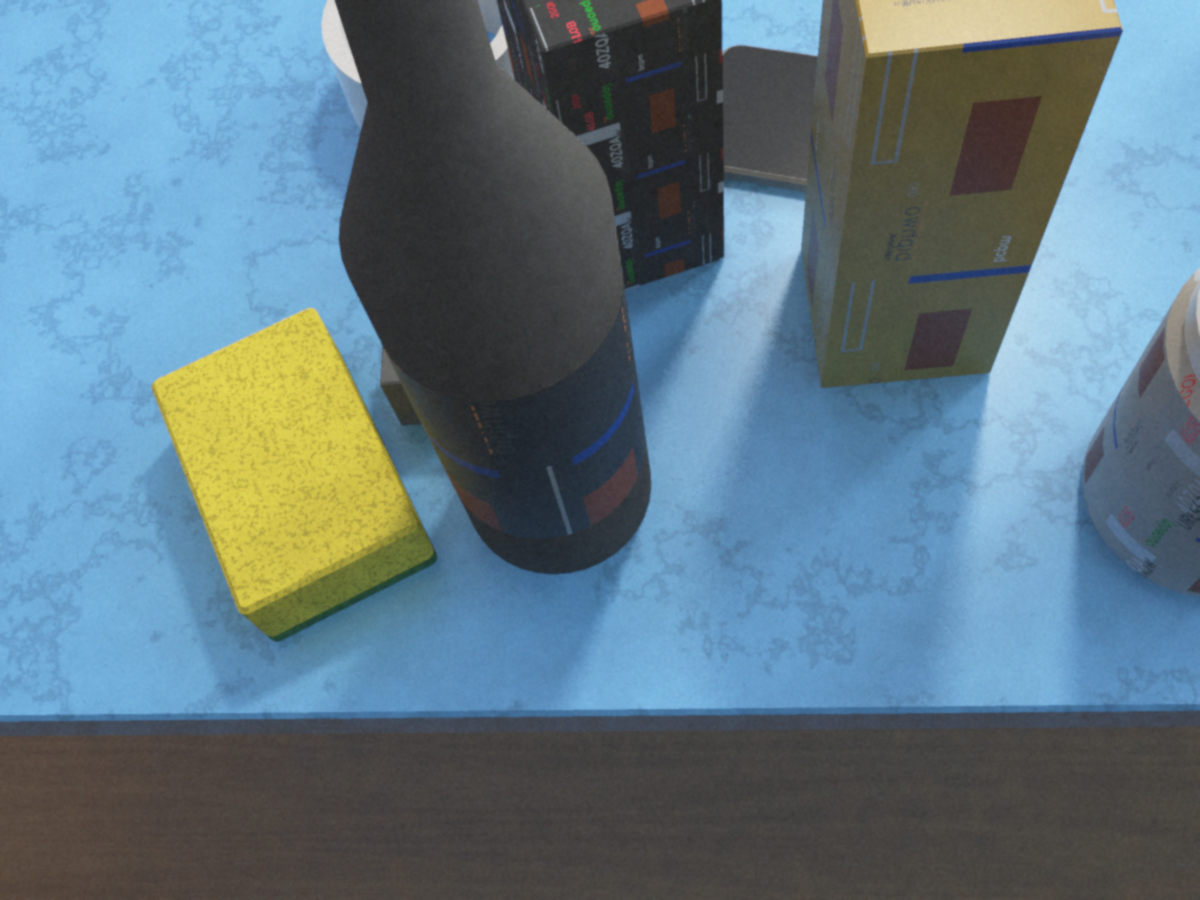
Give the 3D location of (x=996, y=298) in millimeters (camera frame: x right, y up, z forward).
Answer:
(145, 56, 464)

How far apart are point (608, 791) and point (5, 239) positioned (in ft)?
2.46

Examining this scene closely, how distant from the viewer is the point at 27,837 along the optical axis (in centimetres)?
118.6

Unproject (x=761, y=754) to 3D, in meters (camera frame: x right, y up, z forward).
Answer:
(0.148, -0.278, 1.155)

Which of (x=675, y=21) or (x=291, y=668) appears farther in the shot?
(x=291, y=668)

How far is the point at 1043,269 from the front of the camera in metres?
0.54

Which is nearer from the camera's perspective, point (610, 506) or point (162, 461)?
point (610, 506)

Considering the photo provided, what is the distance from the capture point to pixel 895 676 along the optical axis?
0.47 m

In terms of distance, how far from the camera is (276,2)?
2.109 ft

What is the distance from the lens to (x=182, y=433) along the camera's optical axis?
1.629ft

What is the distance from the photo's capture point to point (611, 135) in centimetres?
45.7

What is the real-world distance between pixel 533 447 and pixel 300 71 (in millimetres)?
321

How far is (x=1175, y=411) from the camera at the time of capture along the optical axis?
393 mm

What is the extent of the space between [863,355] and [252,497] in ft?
0.80

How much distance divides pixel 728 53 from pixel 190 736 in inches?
35.31

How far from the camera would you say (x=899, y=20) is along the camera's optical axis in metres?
0.35

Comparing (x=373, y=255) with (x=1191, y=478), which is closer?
(x=373, y=255)

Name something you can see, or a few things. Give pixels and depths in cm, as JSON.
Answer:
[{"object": "box", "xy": [938, 173], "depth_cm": 39.4}]
